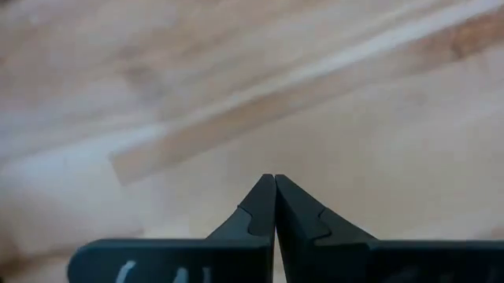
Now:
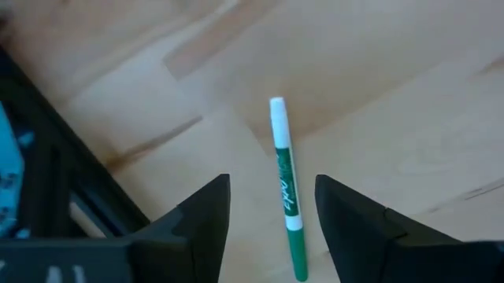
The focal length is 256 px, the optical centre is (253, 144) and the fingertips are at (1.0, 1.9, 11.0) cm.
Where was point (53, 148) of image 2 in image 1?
out of view
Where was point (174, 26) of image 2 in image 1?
[132, 121]
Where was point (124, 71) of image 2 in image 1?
[54, 158]
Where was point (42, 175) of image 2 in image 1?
out of view
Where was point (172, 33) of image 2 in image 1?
[128, 129]
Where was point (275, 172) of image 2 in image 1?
out of view
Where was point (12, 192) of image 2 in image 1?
out of view
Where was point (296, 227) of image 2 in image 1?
out of view
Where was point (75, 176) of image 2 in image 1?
out of view
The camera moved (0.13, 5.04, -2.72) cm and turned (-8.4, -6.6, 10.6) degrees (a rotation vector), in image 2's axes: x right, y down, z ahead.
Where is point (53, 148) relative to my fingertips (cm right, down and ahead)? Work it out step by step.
Match in image 1: out of view, so can't triangulate
Depth ≈ 15.6 cm
Right of the camera ≈ -12.4 cm
Down from the camera ≈ 0.3 cm
Offset = (right, down, depth) - fingertips = (-12.4, 0.3, 15.6) - (1.0, 1.9, 11.0) = (-13.4, -1.6, 4.6) cm
Would the fingertips close on that exact spot? no
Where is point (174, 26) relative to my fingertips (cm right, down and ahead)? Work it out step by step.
Match in image 1: (132, 121)
Lens distortion: small
With the camera's turn undone = (132, 121) rotated by (8.4, 6.6, -10.6) degrees = (159, 104)
Disparity in y = 104 - 26 = 78 px
Pixels from centre = 104 - 144 = -40 px
Depth = (focal length × move down - pixels from centre × move ahead) / disparity = (256 × 5.04 - (-40) × (-2.72)) / 78 = (1290.24 - 108.8) / 78 = 1181.44 / 78 = 15.1 cm
Right of the camera = (x - centre x) × depth / focal length = (174 - 253) × 15.1 / 256 = -4.7 cm
Down from the camera = (y - centre y) × depth / focal length = (26 - 144) × 15.1 / 256 = -7.0 cm
Offset = (right, down, depth) - fingertips = (-4.7, -7.0, 15.1) - (1.0, 1.9, 11.0) = (-5.7, -8.9, 4.1) cm
Would the fingertips close on that exact spot? no
